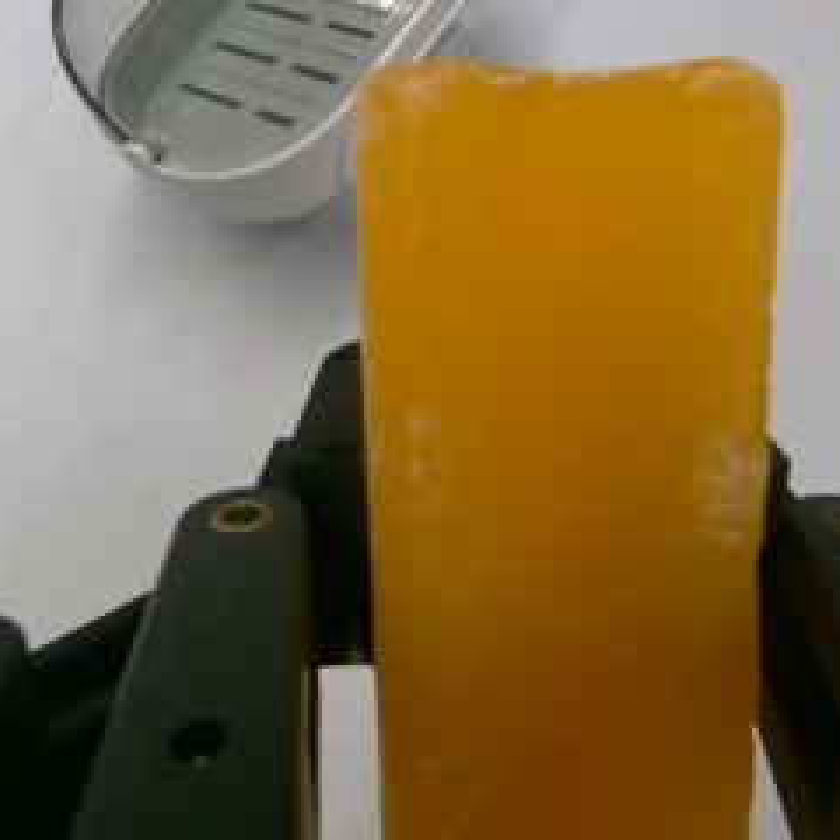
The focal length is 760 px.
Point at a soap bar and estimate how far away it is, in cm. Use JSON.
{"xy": [572, 194], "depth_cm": 6.6}
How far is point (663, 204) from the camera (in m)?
0.07
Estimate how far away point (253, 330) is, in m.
0.23
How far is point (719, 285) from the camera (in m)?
0.07
